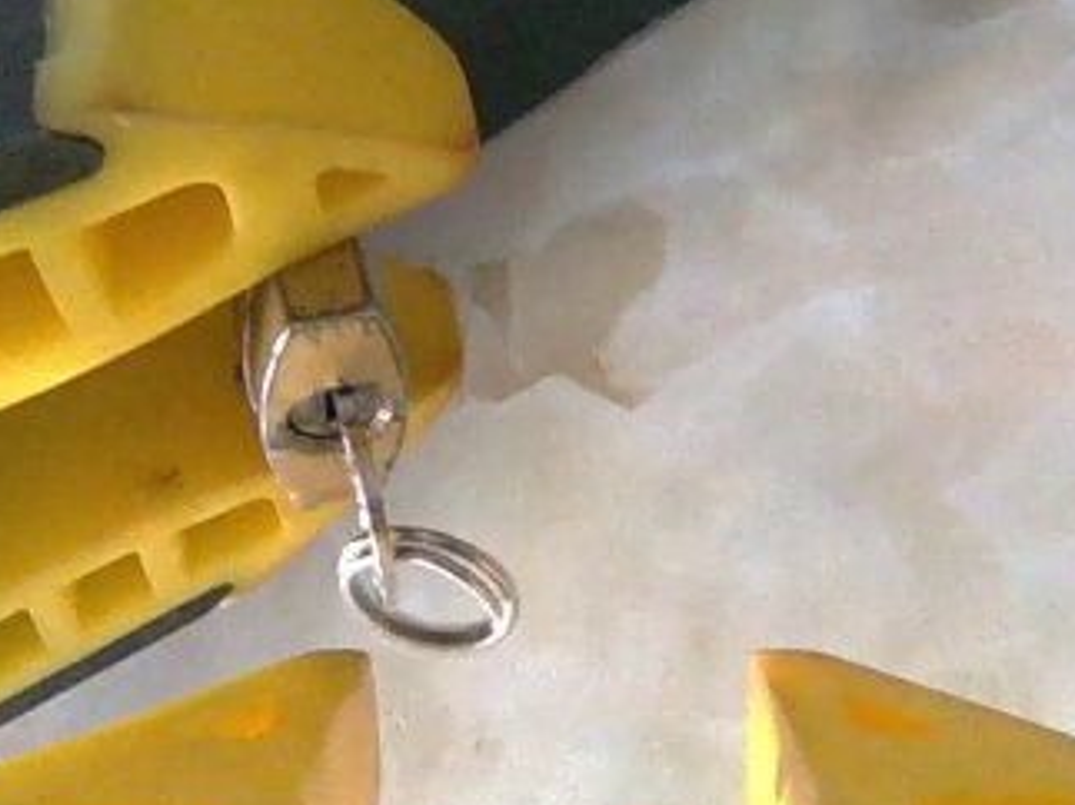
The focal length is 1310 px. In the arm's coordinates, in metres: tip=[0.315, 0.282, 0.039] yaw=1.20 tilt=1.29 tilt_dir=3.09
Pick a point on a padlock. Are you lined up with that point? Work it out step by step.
Padlock: at (314, 360)
Spot straight below the gripper: (832, 799)
Gap right in the picture ≈ -0.011 m
Gap up in the picture ≈ 0.027 m
Picture right, in the arm's axes = (cos(yaw), sin(yaw)) = (cos(1.20), sin(1.20)) = (0.362, 0.932)
Picture up, in the arm's axes = (-sin(yaw), cos(yaw)) = (-0.932, 0.362)
Move = gap right × picture right + gap up × picture up = -0.011 × (0.362, 0.932) + 0.027 × (-0.932, 0.362) = (-0.029, 0.000) m
Target = tip + move = (0.315, 0.282) + (-0.029, 0.000) = (0.286, 0.282) m
Distance to move = √((-0.029)² + 0.000²) = 0.029 m
Lined up (within 0.02 m)? 0.029 ≥ 0.02, so no
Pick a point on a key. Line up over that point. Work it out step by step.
Key: at (364, 477)
Spot straight below the gripper: (832, 799)
Gap right in the picture ≈ -0.019 m
Gap up in the picture ≈ 0.024 m
Picture right, in the arm's axes = (cos(yaw), sin(yaw)) = (cos(1.20), sin(1.20)) = (0.362, 0.932)
Picture up, in the arm's axes = (-sin(yaw), cos(yaw)) = (-0.932, 0.362)
Move = gap right × picture right + gap up × picture up = -0.019 × (0.362, 0.932) + 0.024 × (-0.932, 0.362) = (-0.029, -0.009) m
Target = tip + move = (0.315, 0.282) + (-0.029, -0.009) = (0.286, 0.273) m
Distance to move = √((-0.029)² + (-0.009)²) = 0.030 m
Lined up before the move (within 0.02 m)? 0.030 ≥ 0.02, so no
